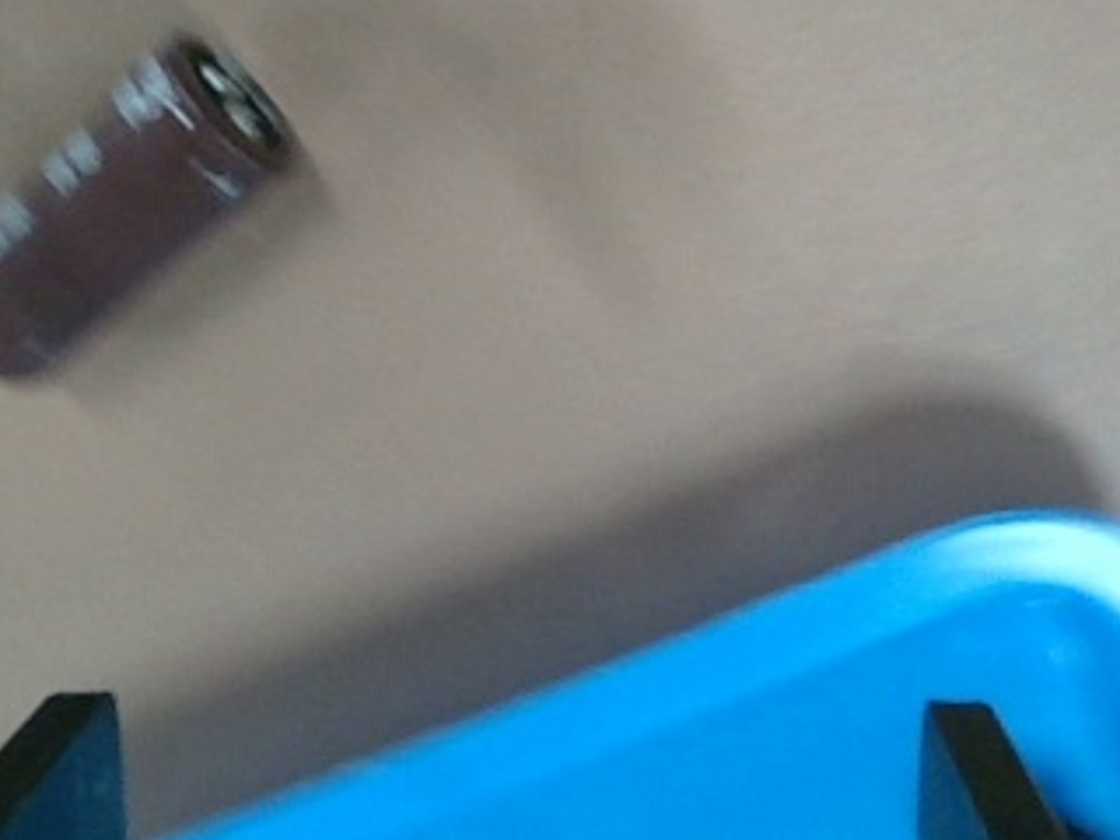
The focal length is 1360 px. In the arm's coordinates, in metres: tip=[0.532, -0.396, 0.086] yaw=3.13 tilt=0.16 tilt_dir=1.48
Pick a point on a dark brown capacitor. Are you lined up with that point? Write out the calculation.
Dark brown capacitor: pixel (187, 138)
Going straight down, the gripper lands at: (557, 467)
Error right in the image ≈ -0.054 m
Error up in the image ≈ 0.068 m
Image right, in the arm's axes = (cos(yaw), sin(yaw)) = (cos(3.13), sin(3.13)) = (-1.000, 0.012)
Image up, in the arm's axes = (-sin(yaw), cos(yaw)) = (-0.012, -1.000)
Move = error right × image right + error up × image up = -0.054 × (-1.000, 0.012) + 0.068 × (-0.012, -1.000) = (0.053, -0.069) m
Target = tip + move = (0.532, -0.396) + (0.053, -0.069) = (0.585, -0.465) m
Distance to move = √(0.053² + (-0.069)²) = 0.087 m
Lined up (within 0.02 m)? 0.087 ≥ 0.02, so no
